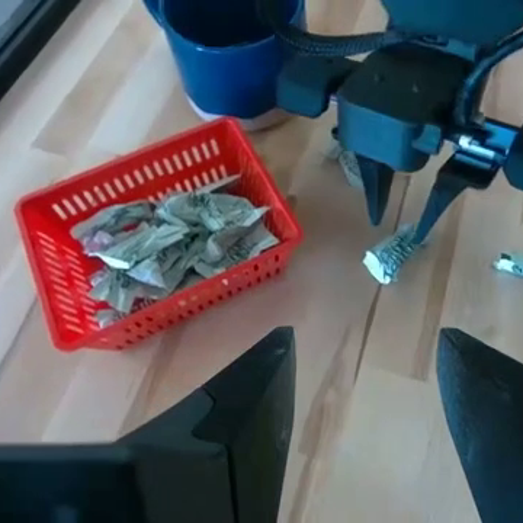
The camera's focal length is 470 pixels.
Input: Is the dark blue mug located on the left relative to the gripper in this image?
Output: Yep
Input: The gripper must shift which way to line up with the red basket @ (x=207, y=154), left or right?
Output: Left
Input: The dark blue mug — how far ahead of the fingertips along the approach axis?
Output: Approximately 0.248 metres
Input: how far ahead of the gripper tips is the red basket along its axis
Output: Approximately 0.246 metres
